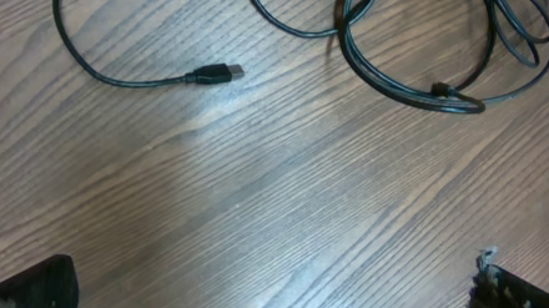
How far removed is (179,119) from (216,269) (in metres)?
0.133

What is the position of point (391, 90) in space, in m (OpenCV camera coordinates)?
(0.107, -0.058, 0.368)

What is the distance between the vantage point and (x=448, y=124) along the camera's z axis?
38.4 centimetres

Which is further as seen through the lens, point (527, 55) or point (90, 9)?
point (527, 55)

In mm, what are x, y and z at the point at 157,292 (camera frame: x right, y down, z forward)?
(-98, 116, 345)

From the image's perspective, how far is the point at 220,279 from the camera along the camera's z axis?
35.5 centimetres

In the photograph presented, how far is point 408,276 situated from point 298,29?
0.254 metres

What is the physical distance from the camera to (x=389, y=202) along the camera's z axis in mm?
380

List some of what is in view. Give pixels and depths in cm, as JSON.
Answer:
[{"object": "small plug", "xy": [212, 74], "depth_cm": 33.0}]

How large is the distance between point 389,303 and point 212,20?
30.6 centimetres

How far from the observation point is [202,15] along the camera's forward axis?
0.329 m

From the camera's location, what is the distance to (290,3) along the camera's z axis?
34.2 cm

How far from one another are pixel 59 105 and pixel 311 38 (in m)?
0.212

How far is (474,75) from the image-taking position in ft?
1.254

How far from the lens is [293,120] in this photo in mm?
353

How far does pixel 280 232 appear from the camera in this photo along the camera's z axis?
0.362m

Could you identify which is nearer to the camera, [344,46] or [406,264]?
[344,46]

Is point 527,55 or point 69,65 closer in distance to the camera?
point 69,65
